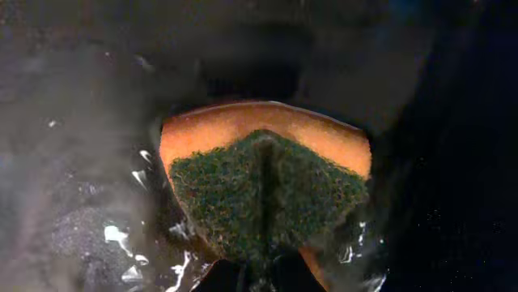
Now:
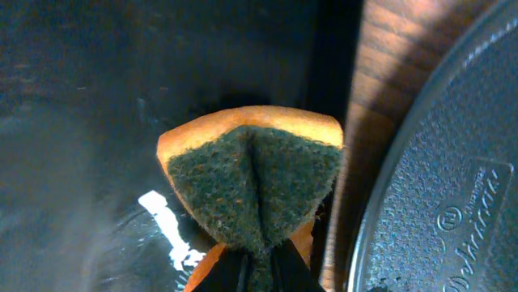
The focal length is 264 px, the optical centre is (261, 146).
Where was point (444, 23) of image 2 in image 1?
out of view
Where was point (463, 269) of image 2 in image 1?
out of view
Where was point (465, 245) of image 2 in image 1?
out of view
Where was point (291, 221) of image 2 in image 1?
moved
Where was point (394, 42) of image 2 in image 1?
out of view
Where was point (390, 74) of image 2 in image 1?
out of view
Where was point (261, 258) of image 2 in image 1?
on the gripper
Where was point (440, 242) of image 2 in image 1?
out of view
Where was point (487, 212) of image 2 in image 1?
out of view
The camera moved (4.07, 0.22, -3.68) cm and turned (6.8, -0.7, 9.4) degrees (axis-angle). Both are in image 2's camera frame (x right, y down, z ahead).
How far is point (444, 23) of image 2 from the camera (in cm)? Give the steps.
Match in image 1: out of view, so can't triangulate
Depth by eye ~ 13.2 cm
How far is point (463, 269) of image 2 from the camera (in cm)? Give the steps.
Match in image 1: out of view, so can't triangulate
Depth by eye ~ 14.7 cm
